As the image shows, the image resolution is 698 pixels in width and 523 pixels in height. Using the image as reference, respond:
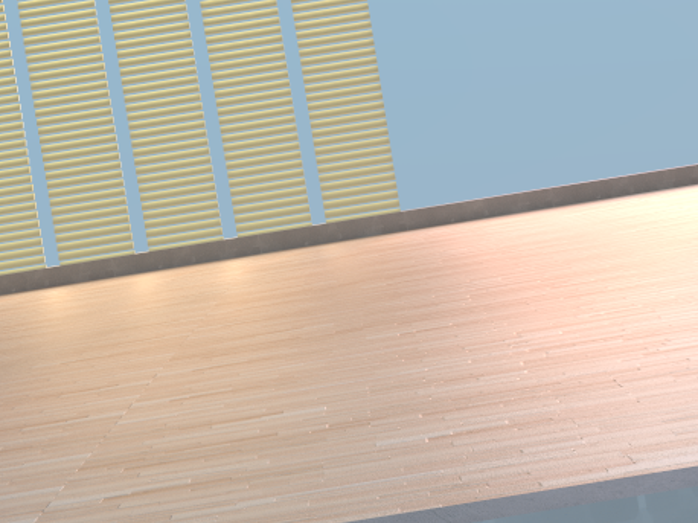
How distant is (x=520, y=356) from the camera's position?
3.86 metres

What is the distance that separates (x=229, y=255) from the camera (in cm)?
963

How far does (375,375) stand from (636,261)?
6.81ft

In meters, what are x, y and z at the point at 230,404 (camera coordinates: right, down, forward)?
(-0.33, 0.40, 3.83)

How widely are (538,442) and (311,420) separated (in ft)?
2.58

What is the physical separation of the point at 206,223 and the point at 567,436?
23.0 feet

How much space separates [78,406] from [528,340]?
1399 mm

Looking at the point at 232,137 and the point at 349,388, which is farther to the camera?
the point at 232,137

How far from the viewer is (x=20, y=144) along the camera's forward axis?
9.58 metres

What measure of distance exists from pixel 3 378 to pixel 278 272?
2.89 metres

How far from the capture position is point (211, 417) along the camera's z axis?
3.70 meters

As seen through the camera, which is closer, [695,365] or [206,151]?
[695,365]

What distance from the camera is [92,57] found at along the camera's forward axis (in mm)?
9547

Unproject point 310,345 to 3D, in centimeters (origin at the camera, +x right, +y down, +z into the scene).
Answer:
(-14, 29, 474)

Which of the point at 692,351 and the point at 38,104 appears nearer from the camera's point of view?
the point at 692,351

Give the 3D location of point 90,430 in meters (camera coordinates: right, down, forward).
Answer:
(-0.71, 0.46, 3.79)

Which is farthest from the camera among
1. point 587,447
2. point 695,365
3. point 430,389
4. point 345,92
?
point 345,92

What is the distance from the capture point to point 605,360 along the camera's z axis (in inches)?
141

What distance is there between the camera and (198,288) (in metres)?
7.62

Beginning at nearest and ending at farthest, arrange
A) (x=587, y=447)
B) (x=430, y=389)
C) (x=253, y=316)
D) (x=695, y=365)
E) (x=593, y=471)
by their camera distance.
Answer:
(x=593, y=471)
(x=587, y=447)
(x=695, y=365)
(x=430, y=389)
(x=253, y=316)

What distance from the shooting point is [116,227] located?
31.6 ft

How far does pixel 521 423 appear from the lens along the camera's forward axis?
9.92 feet

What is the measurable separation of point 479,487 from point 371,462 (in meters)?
0.38
